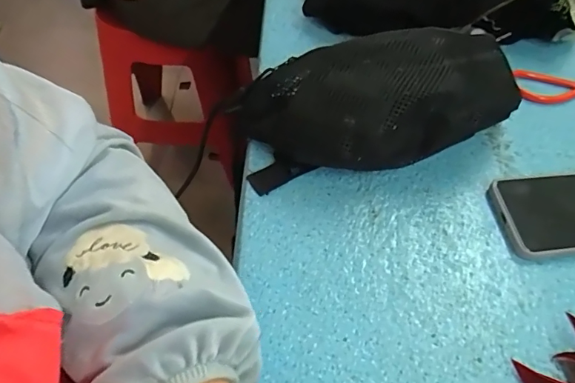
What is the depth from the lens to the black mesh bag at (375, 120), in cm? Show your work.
Edge pixels: (242, 134), (511, 68)
Real size across the view ≈ 25.1 cm
Size in pixels = √((511 − 242)² + (134 − 68)²) = 277 px
Focal length ≈ 460 px
Distance = focal length × real size / size in pixels = 460 × 25.1 / 277 = 41.7 cm
